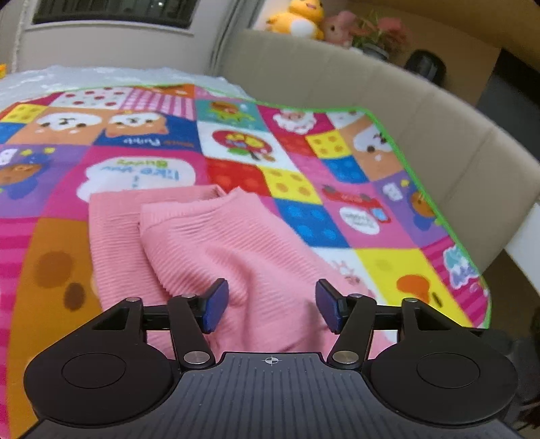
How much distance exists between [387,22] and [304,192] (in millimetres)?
769

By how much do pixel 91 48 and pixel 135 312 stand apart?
2.089 m

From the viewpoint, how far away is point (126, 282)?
6.12 inches

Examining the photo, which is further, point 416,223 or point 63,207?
point 416,223

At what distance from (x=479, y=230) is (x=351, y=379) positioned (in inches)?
22.24

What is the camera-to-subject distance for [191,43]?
1.552 meters

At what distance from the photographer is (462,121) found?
0.418 meters

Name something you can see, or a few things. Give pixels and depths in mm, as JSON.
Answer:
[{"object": "pink ribbed sweater", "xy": [216, 250], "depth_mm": 179}, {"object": "play mat", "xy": [371, 270], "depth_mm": 315}]

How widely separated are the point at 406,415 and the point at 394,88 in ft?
2.303

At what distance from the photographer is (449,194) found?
1.516 feet

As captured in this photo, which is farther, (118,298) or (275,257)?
(275,257)

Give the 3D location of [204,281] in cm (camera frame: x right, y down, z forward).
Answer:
(-4.1, 3.7, 15.3)

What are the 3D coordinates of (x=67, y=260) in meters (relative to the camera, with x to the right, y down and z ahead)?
(-0.156, 0.028, 0.147)

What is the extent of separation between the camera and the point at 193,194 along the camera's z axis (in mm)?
267

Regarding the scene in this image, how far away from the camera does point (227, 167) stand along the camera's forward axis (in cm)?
37.8

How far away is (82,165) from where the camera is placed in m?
0.252

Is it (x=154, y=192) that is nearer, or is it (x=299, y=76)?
(x=154, y=192)

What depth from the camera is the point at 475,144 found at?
402 millimetres
